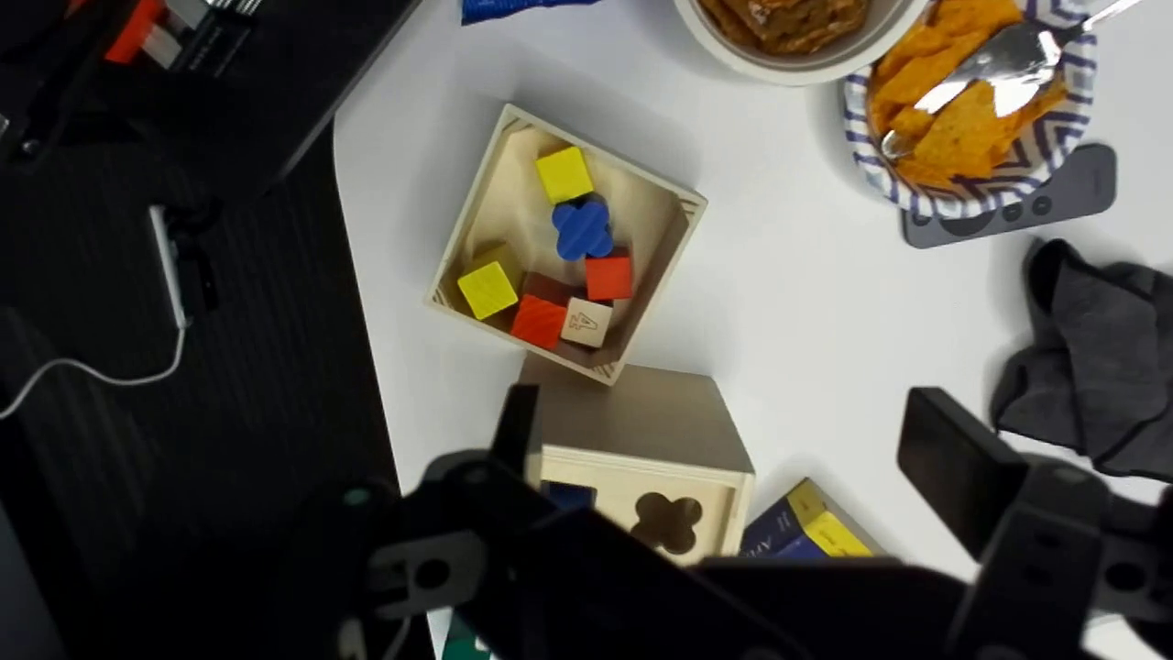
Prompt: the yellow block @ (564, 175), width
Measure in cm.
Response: Something like 2.9 cm.

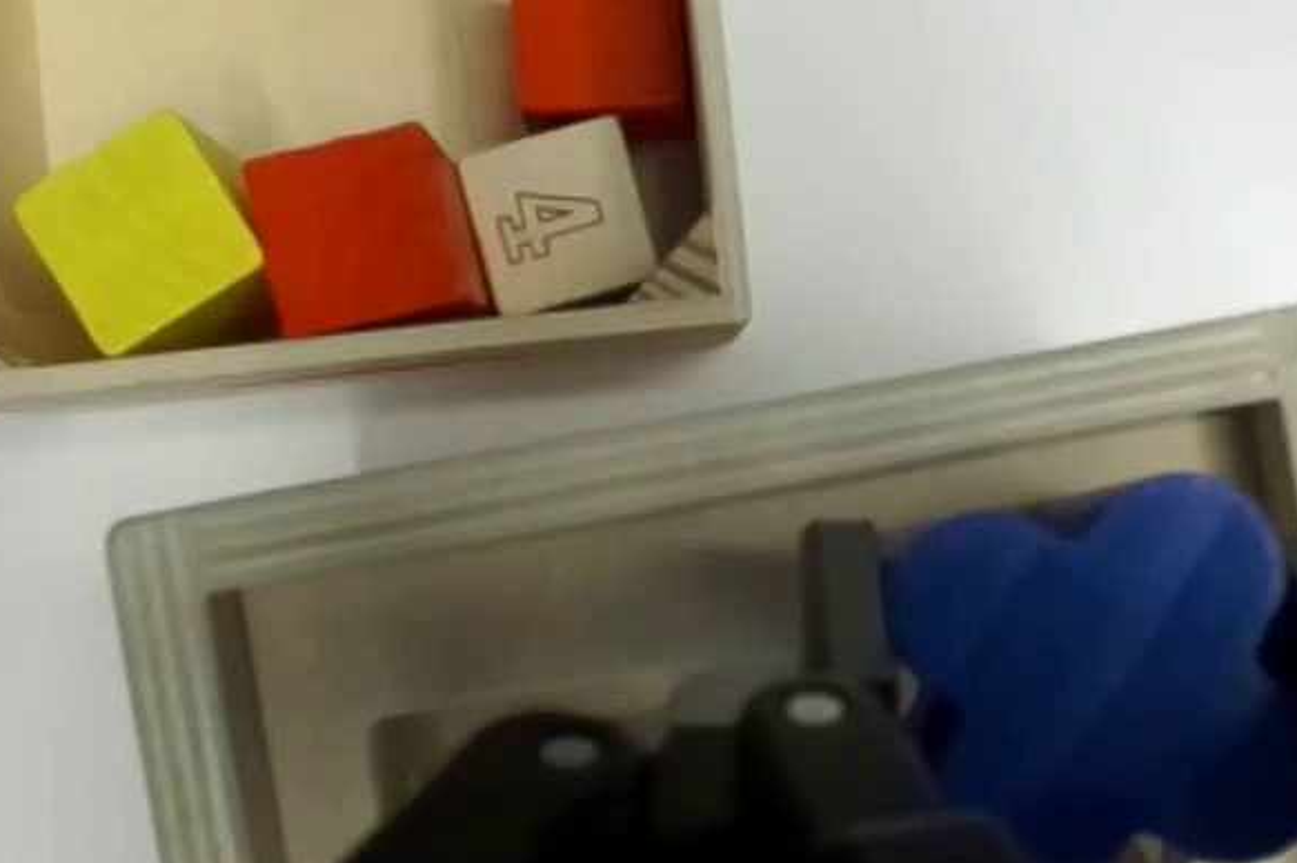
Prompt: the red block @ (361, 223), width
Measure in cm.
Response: Something like 3.2 cm.

